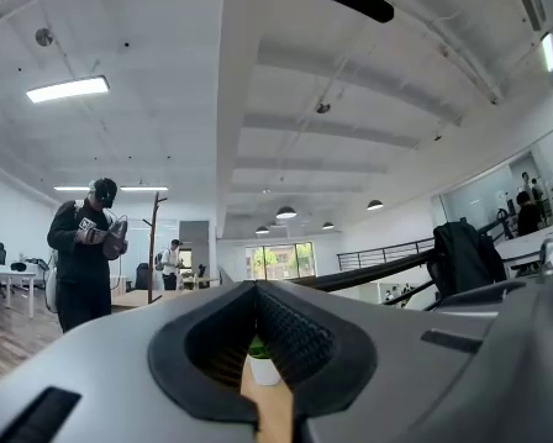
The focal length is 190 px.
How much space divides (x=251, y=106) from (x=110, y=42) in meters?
2.187

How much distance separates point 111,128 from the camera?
7.530 ft

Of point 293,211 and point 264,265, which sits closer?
point 293,211

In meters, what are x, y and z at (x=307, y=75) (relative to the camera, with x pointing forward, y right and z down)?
(2.142, 0.500, -2.025)

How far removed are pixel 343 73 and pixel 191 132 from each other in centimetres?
272.9

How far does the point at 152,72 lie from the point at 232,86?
1.844 m

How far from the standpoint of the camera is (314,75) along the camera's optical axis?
215.0 cm

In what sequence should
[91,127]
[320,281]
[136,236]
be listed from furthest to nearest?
[136,236], [91,127], [320,281]

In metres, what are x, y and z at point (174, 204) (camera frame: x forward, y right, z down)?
(4.581, -2.751, -0.414)

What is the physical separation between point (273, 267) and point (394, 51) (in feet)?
20.302

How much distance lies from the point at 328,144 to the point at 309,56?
2.322m

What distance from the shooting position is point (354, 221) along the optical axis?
22.226 ft

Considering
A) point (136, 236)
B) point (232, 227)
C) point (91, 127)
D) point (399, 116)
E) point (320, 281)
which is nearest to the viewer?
point (320, 281)

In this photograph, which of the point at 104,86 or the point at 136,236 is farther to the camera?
the point at 136,236

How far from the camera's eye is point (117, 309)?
1.071m

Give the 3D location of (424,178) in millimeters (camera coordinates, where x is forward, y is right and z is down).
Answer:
(4684, 4348, -1104)

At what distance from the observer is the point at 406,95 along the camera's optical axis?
2.521 meters

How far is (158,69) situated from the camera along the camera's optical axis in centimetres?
157.7

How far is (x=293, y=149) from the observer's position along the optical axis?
12.985ft

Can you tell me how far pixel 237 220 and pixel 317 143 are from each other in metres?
3.529

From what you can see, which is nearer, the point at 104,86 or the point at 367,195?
the point at 104,86

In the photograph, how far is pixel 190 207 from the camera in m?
4.706

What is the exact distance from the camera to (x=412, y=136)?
396.4 cm
